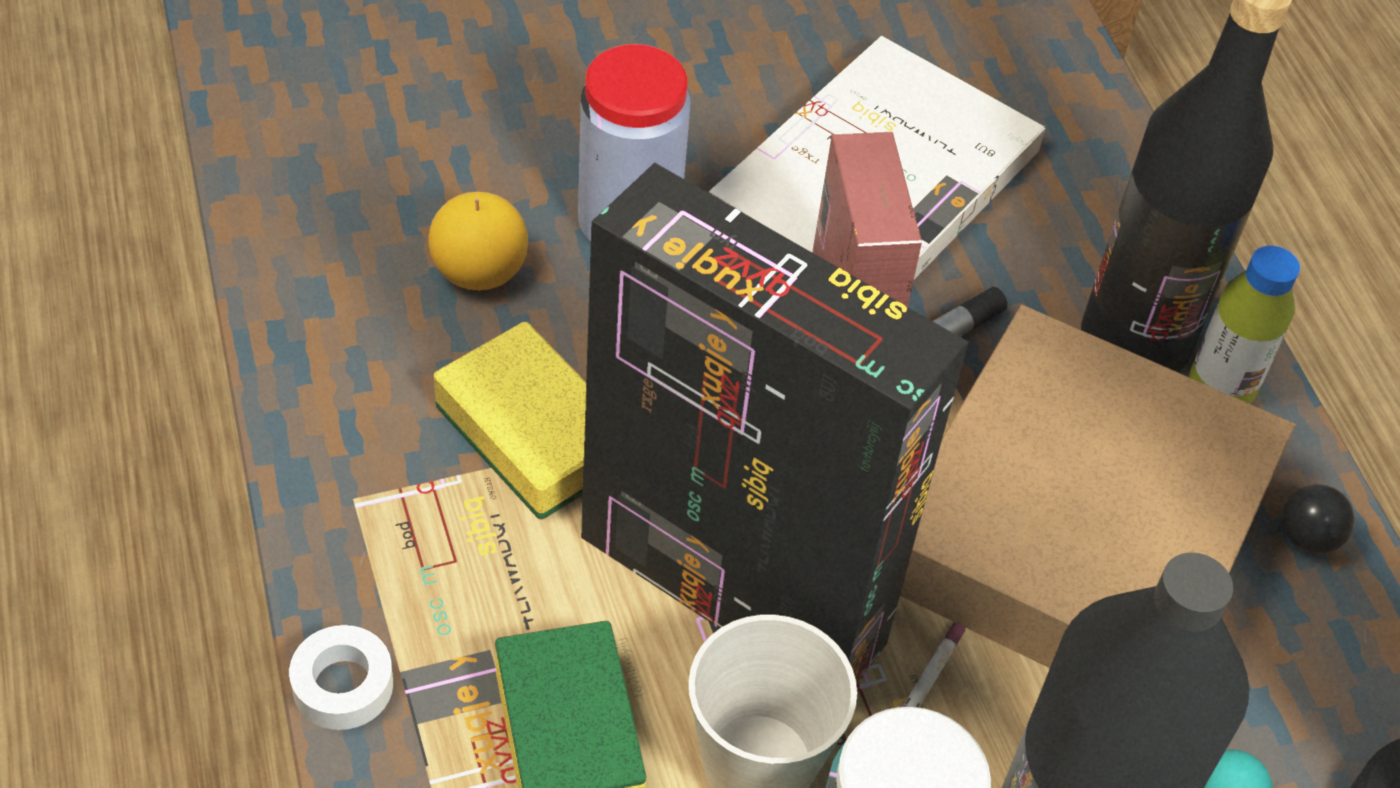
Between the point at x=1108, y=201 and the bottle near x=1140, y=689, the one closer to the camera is the bottle near x=1140, y=689.
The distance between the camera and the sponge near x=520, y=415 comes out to 4 feet.
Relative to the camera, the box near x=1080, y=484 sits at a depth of 4 feet.
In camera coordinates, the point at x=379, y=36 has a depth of 5 feet.
